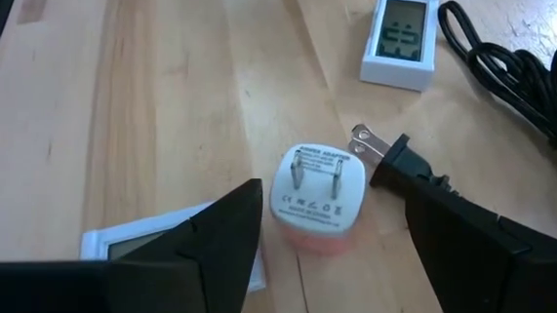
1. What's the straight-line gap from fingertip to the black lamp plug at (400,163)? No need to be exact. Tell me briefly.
approx 0.03 m
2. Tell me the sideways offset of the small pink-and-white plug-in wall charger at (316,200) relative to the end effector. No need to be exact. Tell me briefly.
Something like 0.01 m to the left.
